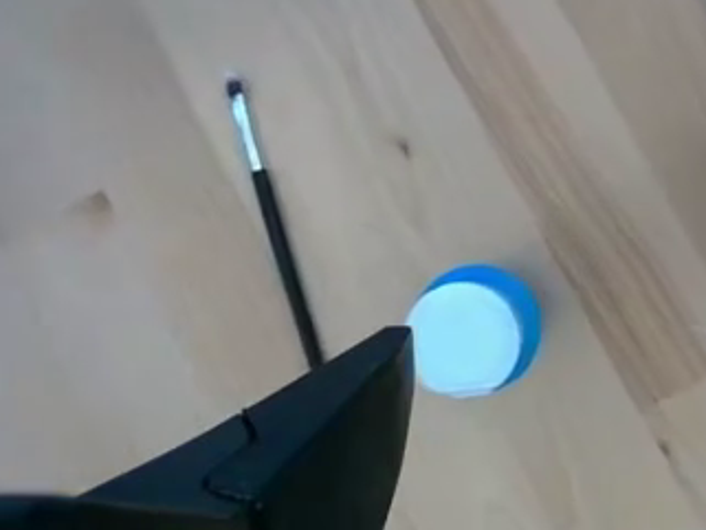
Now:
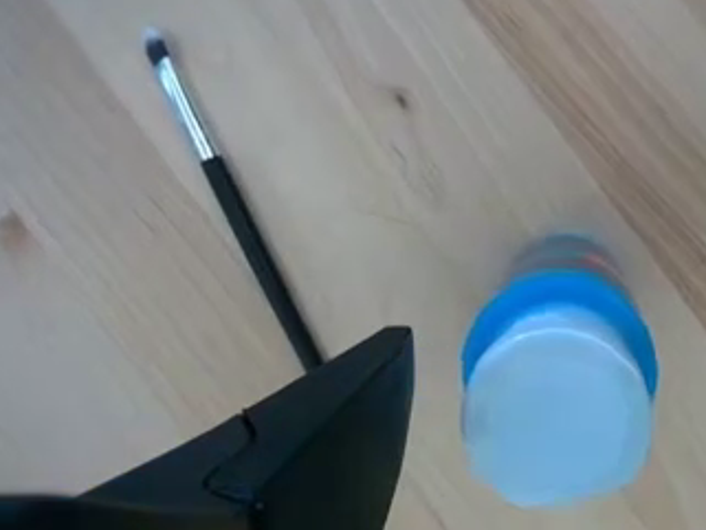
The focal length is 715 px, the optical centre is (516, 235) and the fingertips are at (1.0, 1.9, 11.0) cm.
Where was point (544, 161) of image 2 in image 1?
[501, 206]
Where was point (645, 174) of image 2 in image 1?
[574, 226]
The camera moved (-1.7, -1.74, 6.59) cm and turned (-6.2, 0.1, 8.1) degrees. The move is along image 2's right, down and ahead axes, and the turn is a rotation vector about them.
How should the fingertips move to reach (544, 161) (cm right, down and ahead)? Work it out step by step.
Same point in image 1: (501, 206)
Lens distortion: small
With the camera's turn undone = (501, 206) rotated by (6.2, -0.1, -8.1) degrees = (490, 131)
Shift in x = 490 - 544 = -54 px
Pixels from centre = 490 - 516 = -26 px
Depth = (focal length * move right - pixels from centre * move ahead) / shift = (715 * (-1.7) - (-26) * 6.59) / (-54) = (-1215.5 - (-171.34)) / (-54) = -1044.16 / (-54) = 19.3 cm
Right of the camera = (x - centre x) * depth / focal length = (544 - 516) * 19.3 / 715 = 0.8 cm
Down from the camera = (y - centre y) * depth / focal length = (161 - 235) * 19.3 / 715 = -2.0 cm
From the fingertips = (right, down, depth) - fingertips = (0.8, -2.0, 19.3) - (1.0, 1.9, 11.0) = (-0.2, -3.9, 8.3) cm
If I closed now, would that point be between the fingertips? no
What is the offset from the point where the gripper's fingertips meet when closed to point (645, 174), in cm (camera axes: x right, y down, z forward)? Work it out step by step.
Same point in image 1: (574, 226)
Lens distortion: small
With the camera's turn undone = (574, 226) rotated by (6.2, -0.1, -8.1) degrees = (566, 140)
Shift in x = 566 - 645 = -79 px
Pixels from centre = 566 - 516 = 50 px
Depth = (focal length * move right - pixels from centre * move ahead) / shift = (715 * (-1.7) - 50 * 6.59) / (-79) = (-1215.5 - 329.5) / (-79) = -1545 / (-79) = 19.6 cm
Right of the camera = (x - centre x) * depth / focal length = (645 - 516) * 19.6 / 715 = 3.5 cm
Down from the camera = (y - centre y) * depth / focal length = (174 - 235) * 19.6 / 715 = -1.7 cm
From the fingertips = (right, down, depth) - fingertips = (3.5, -1.7, 19.6) - (1.0, 1.9, 11.0) = (2.5, -3.6, 8.6) cm
If I closed now, would that point be between the fingertips? no
